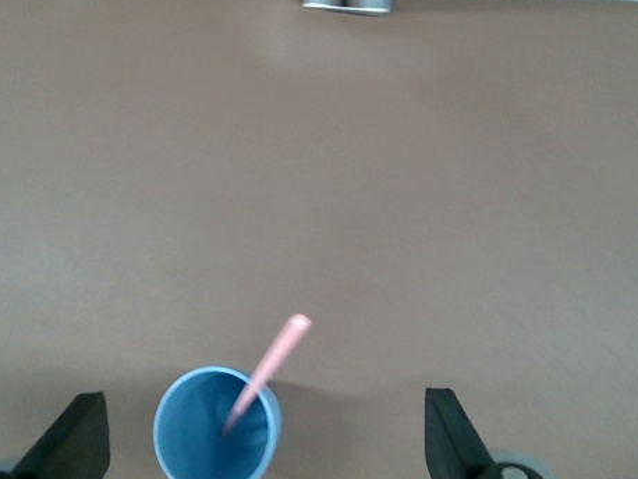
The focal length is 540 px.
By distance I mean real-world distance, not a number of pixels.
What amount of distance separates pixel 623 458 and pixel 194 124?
0.451m

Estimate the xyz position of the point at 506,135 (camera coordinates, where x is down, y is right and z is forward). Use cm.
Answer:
(-9.3, 16.7, 48.0)

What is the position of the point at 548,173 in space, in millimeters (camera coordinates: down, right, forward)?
(-58, 199, 470)

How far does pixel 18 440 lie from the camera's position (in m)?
0.455

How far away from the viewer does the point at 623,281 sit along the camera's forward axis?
17.54 inches

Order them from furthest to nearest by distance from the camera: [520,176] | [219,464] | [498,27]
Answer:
[498,27], [520,176], [219,464]

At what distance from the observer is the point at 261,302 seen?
465mm

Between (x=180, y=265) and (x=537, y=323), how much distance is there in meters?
0.304

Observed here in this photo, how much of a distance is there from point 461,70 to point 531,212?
0.481 ft

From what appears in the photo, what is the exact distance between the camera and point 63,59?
1.756ft

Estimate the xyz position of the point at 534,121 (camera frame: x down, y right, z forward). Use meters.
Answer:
(-0.106, 0.192, 0.481)

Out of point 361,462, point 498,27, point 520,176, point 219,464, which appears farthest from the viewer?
point 498,27

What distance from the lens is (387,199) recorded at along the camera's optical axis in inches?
18.73

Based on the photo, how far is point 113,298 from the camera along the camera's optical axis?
1.561ft

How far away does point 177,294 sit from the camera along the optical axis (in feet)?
1.550

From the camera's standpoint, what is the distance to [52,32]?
1.783ft

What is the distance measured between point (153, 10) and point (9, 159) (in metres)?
0.209

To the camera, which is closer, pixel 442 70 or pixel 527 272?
pixel 527 272

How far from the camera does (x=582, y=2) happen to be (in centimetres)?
50.2

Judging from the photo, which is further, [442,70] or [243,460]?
[442,70]

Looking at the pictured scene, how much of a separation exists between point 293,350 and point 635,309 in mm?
278

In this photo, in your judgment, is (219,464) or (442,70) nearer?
(219,464)

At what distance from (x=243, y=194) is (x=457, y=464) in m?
0.391
